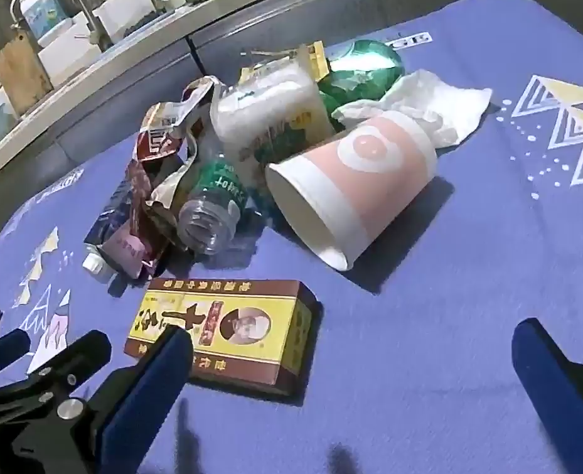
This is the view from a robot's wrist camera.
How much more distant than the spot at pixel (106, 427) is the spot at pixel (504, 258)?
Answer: ~110 millimeters
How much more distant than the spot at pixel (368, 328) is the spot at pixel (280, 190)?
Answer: ~35 millimeters
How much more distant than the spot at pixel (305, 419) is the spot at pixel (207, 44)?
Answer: ~493 millimeters
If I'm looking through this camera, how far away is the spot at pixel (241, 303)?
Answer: ~211 millimeters
